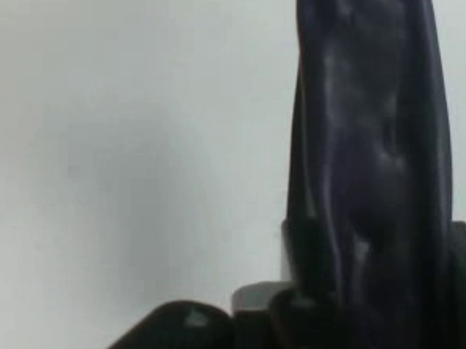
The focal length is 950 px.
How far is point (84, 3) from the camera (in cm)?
35.1
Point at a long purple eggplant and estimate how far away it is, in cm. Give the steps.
Pixel: (372, 82)
Endpoints: (301, 76), (439, 67)
Size in pixels = sqrt((439 - 301)^2 + (76 - 67)^2) = 138 px
Real size ≈ 2.4 cm
Distance from the camera = focal length * real size / size in pixels = 950 * 2.4 / 138 = 16.5 cm
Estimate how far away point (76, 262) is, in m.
0.33
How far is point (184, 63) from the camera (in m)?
0.35
